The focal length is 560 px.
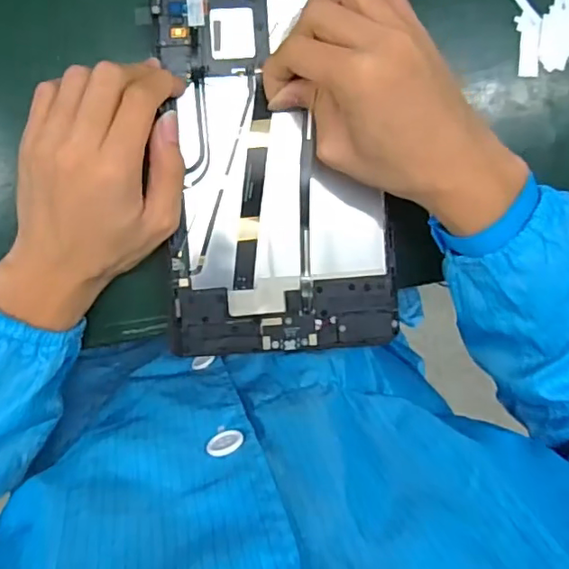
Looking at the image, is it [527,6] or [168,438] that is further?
[527,6]

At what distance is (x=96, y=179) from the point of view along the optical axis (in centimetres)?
29.6

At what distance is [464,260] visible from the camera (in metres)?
0.353

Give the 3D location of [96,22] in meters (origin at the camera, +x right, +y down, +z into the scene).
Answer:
(-0.130, -0.181, 0.361)

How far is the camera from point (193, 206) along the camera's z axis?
36.6 cm

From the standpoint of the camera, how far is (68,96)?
11.94 inches

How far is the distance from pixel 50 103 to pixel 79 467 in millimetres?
202

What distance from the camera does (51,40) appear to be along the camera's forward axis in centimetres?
35.1

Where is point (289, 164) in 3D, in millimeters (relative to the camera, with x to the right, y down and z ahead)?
(2, -81, 368)

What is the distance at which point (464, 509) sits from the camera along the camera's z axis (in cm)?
27.7

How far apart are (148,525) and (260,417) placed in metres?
0.087

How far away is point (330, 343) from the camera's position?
0.392 meters

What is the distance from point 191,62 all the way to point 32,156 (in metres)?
0.118

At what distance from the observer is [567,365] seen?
1.200 ft

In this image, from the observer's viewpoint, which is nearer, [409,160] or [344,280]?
[409,160]

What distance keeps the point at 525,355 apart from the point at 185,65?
0.289m

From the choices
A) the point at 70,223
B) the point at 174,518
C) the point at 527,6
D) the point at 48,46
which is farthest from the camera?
the point at 527,6

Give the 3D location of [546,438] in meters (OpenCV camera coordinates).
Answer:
(0.170, 0.098, 0.399)

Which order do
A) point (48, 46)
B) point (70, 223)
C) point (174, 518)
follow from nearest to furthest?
point (174, 518)
point (70, 223)
point (48, 46)

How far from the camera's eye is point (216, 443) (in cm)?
30.9

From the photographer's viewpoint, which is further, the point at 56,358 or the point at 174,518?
the point at 56,358

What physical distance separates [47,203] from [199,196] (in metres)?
0.098

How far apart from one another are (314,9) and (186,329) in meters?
0.214
